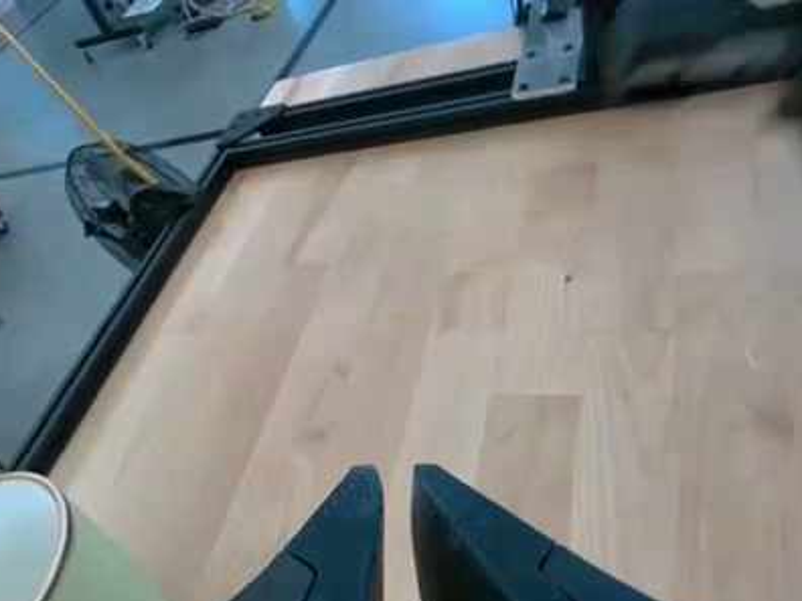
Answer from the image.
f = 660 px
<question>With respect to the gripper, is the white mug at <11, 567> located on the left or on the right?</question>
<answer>left</answer>
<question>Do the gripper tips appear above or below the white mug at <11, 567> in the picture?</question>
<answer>above</answer>
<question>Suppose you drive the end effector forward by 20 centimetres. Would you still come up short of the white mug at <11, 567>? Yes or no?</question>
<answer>no</answer>
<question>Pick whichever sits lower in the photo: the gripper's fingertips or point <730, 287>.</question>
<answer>the gripper's fingertips</answer>
